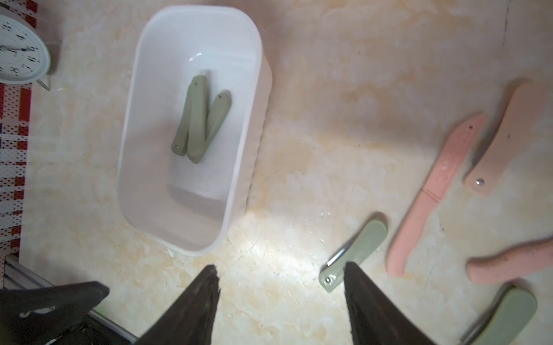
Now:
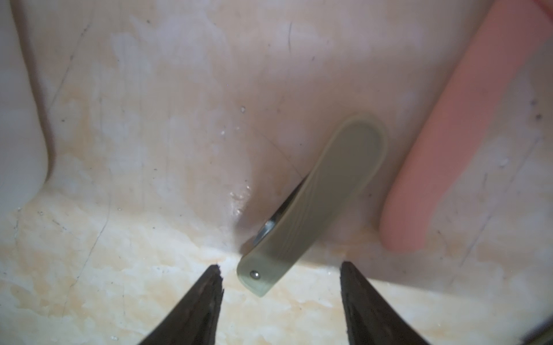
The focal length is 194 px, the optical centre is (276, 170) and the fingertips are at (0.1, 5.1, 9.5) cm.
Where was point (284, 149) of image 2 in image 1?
[346, 225]
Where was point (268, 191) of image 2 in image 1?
[337, 241]
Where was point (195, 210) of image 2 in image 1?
[302, 244]
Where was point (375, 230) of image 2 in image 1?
[384, 266]
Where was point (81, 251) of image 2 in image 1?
[234, 257]
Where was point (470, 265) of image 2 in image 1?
[428, 291]
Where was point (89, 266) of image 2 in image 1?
[235, 266]
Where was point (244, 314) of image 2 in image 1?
[314, 307]
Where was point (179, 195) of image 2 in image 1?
[295, 237]
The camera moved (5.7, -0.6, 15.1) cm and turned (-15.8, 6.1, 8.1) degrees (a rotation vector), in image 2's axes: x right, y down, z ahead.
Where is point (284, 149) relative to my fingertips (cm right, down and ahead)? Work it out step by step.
In image 1: (346, 225)
Lens distortion: small, but non-square pixels can throw off triangulation
Depth ≈ 8.9 cm
Right of the camera = (x - centre x) × depth / focal length = (284 - 276) × 8.9 / 194 = 0.4 cm
Down from the camera = (y - centre y) × depth / focal length = (149 - 170) × 8.9 / 194 = -1.0 cm
From the fingertips = (right, down, depth) - fingertips = (0.4, -1.0, 8.9) - (0.1, 5.1, 9.5) = (0.3, -6.1, -0.6) cm
Between the fingers? no
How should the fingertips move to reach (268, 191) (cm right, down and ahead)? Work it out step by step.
In image 1: (337, 241)
Lens distortion: small
Corrected for the turn = (337, 241) rotated by (15.8, -6.1, -8.1) degrees = (317, 177)
Shift in x = 317 - 268 = 49 px
Pixels from centre = 317 - 276 = 41 px
Depth = (focal length × move right - pixels from centre × move ahead) / shift = (194 × 5.7 - 41 × 15.1) / 49 = (1105.8 - 619.1) / 49 = 486.7 / 49 = 9.9 cm
Right of the camera = (x - centre x) × depth / focal length = (268 - 276) × 9.9 / 194 = -0.4 cm
Down from the camera = (y - centre y) × depth / focal length = (191 - 170) × 9.9 / 194 = 1.1 cm
From the fingertips = (right, down, depth) - fingertips = (-0.4, 1.1, 9.9) - (0.1, 5.1, 9.5) = (-0.5, -4.0, 0.4) cm
Between the fingers? no
